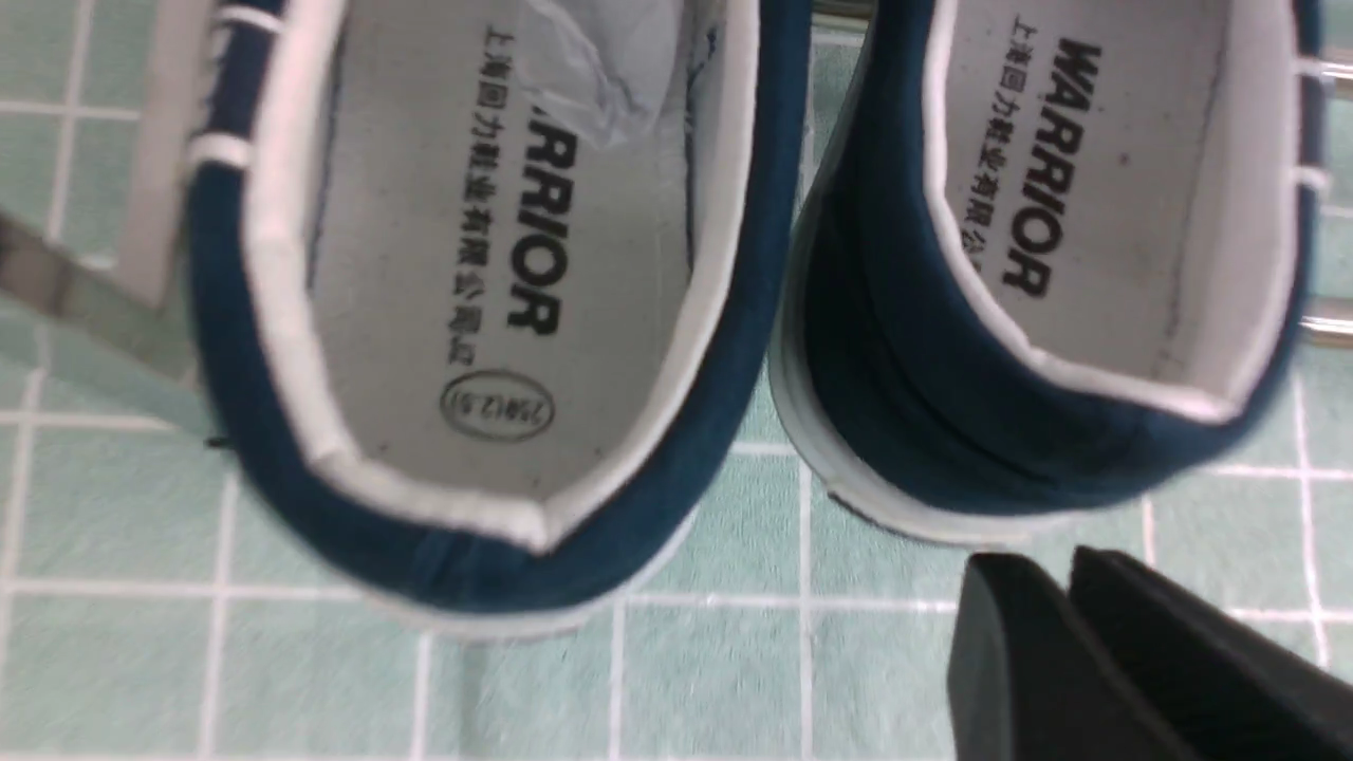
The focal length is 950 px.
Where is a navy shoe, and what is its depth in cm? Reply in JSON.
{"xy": [486, 292], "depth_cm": 15.6}
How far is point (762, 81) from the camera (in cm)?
12.0
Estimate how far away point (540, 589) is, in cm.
9.8
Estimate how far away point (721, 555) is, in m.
0.249
